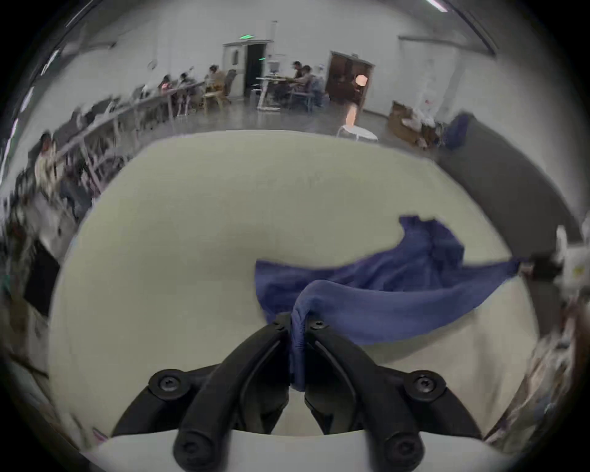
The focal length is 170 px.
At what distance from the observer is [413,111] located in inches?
129.01

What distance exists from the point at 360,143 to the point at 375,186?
478 mm

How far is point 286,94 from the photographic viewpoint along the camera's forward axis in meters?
3.35

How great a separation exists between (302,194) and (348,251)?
0.21 metres

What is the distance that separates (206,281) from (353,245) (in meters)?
0.32

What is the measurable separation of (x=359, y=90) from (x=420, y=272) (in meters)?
7.79

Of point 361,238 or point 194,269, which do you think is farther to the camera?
point 361,238

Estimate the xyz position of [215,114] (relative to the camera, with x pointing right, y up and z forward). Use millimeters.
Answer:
(-1711, 2610, 2895)

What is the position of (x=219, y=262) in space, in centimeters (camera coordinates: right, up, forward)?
(-15.0, -5.2, 32.3)

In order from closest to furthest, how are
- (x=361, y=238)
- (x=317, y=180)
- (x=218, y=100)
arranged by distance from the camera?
(x=361, y=238) < (x=317, y=180) < (x=218, y=100)

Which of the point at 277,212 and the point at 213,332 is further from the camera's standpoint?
the point at 277,212

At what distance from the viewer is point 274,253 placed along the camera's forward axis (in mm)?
351

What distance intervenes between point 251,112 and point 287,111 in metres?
0.84

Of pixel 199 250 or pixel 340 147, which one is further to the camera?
pixel 340 147

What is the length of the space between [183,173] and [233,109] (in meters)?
3.96

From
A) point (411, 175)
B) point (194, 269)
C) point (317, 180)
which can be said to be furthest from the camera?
point (411, 175)

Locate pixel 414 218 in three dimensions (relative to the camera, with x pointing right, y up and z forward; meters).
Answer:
(0.370, 0.055, 0.462)

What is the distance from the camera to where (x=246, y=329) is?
0.25m

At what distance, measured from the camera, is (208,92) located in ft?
9.05

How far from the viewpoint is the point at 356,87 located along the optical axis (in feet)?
16.12

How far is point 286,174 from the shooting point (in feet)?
1.80

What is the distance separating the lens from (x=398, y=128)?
3340 mm

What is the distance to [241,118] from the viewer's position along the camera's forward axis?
105.90 inches
